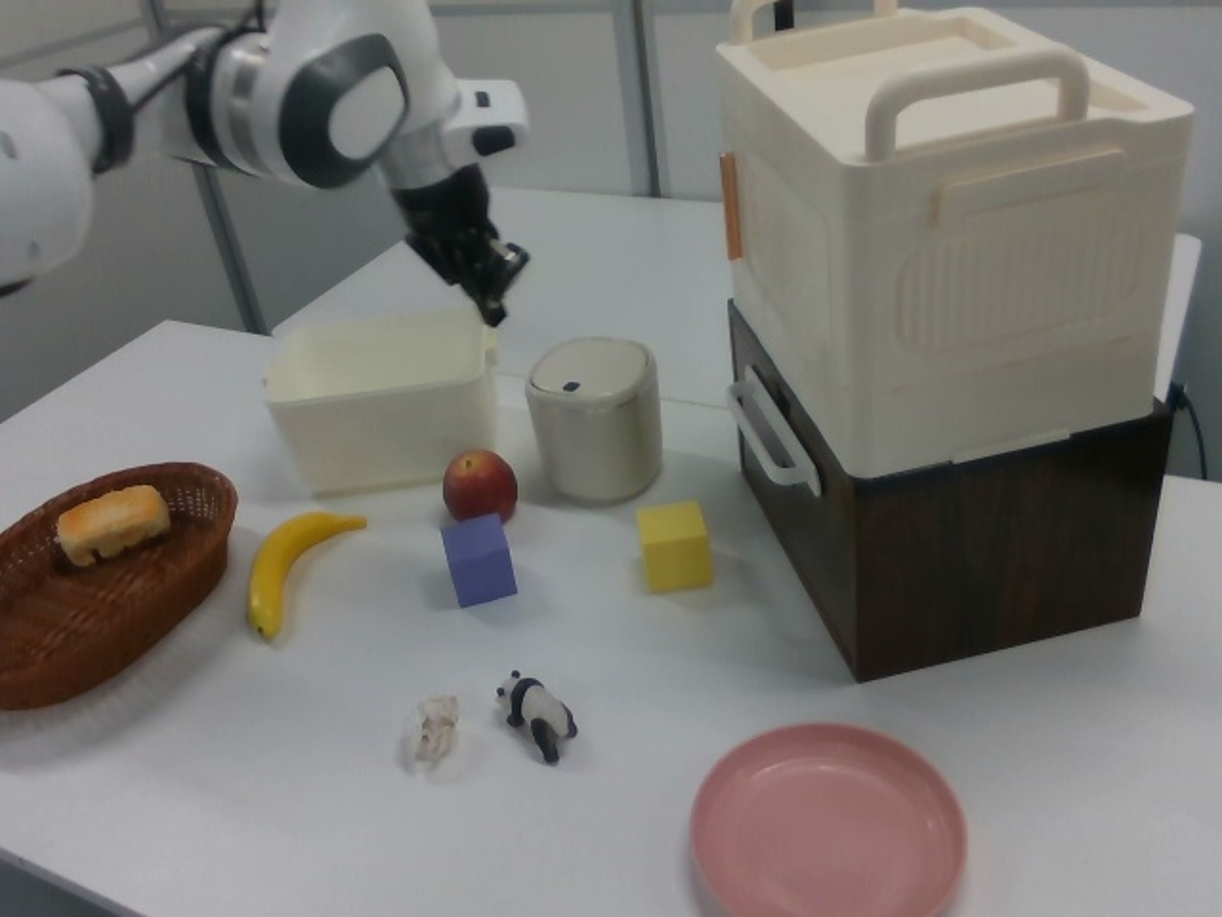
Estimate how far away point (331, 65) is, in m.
0.759
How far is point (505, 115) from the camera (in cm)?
87.3
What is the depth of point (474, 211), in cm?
92.9
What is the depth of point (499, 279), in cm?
96.8
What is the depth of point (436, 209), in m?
0.912
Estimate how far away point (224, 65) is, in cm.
77.4
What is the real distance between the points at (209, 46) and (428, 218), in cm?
20.4
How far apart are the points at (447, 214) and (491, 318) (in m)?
0.138
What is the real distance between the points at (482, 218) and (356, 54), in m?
0.195
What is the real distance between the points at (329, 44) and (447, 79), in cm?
11.7
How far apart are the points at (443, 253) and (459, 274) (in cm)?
2.7
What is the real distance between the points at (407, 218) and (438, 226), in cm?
2.8
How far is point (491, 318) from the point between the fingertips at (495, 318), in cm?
1.6
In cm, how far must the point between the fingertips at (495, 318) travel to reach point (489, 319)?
1.7
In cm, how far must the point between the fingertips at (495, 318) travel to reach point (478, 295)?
4.6
